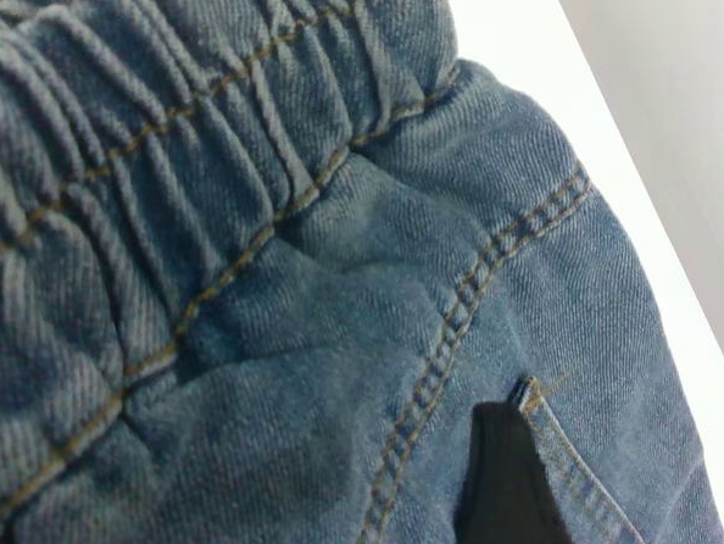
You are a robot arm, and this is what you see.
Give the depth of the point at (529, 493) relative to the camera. 9.7 cm
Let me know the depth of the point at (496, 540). 8.6 cm
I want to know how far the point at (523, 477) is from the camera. 10.0 cm
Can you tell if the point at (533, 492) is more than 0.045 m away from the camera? Yes
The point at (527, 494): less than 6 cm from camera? No
